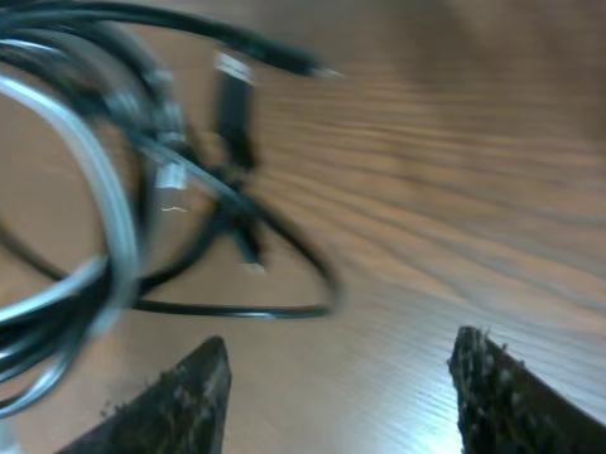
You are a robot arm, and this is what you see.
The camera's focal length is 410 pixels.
Question: camera to the spot at pixel [513, 334] distance pls
Answer in mm.
Answer: 192

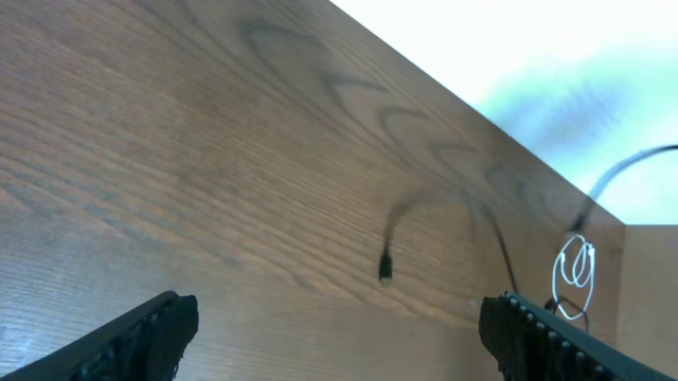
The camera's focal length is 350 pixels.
Question: camera to the spot at pixel [189, 134] distance pls
Answer in mm.
Answer: 343

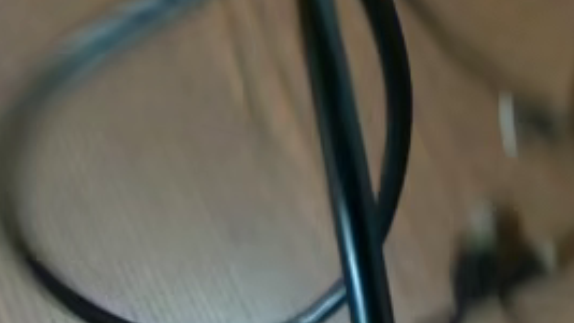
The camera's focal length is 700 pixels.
Question: camera to the spot at pixel [48, 117] distance pls
Answer in mm.
Answer: 384

